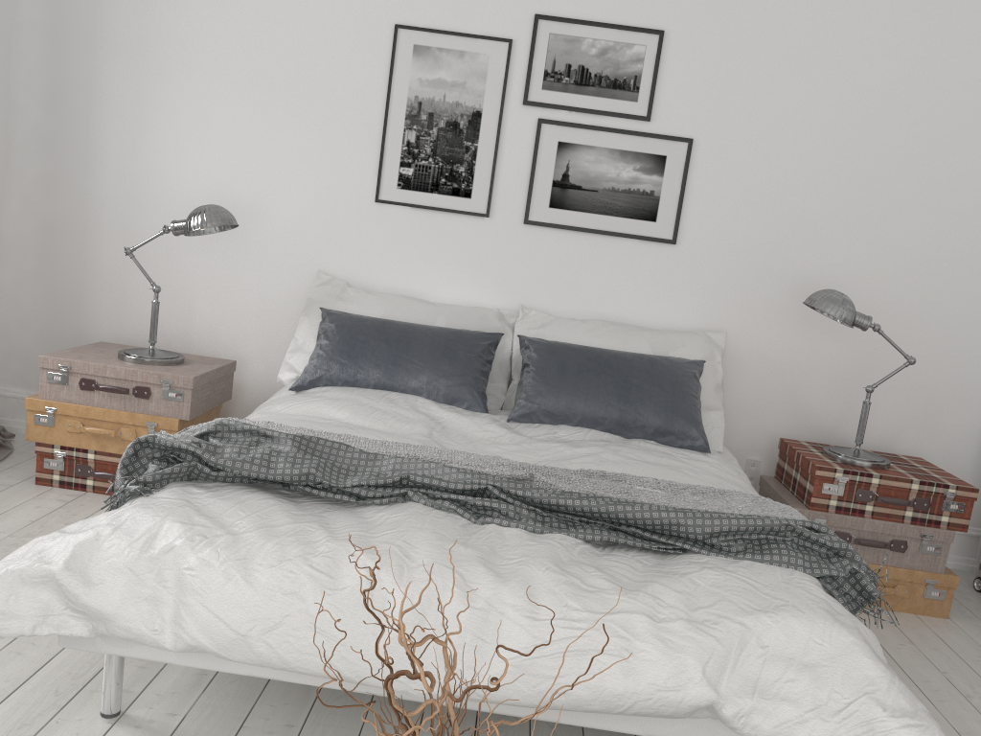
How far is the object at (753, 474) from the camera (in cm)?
412.6
